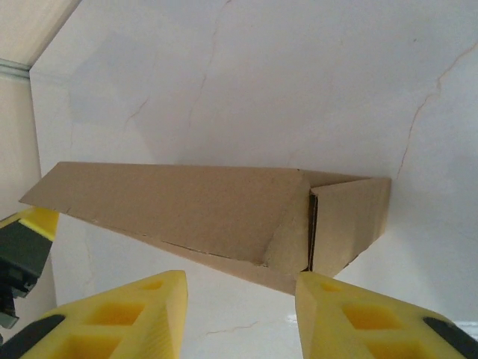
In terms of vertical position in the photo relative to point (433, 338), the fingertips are further up.
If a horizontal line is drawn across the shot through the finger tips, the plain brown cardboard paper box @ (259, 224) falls above it.
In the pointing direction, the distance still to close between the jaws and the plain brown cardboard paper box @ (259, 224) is 2.6 cm.
